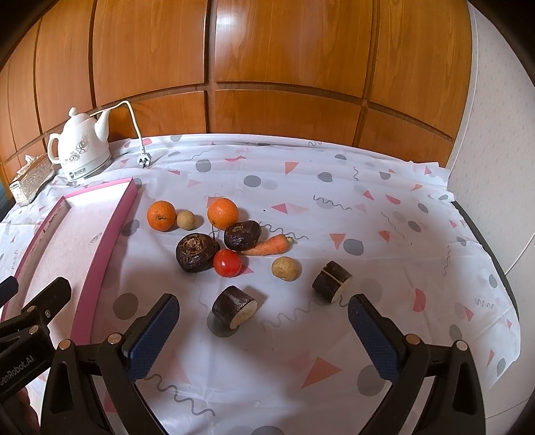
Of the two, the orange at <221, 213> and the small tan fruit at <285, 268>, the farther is the orange.
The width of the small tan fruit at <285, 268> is 2.9 centimeters.
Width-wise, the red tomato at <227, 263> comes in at 2.9 centimeters.
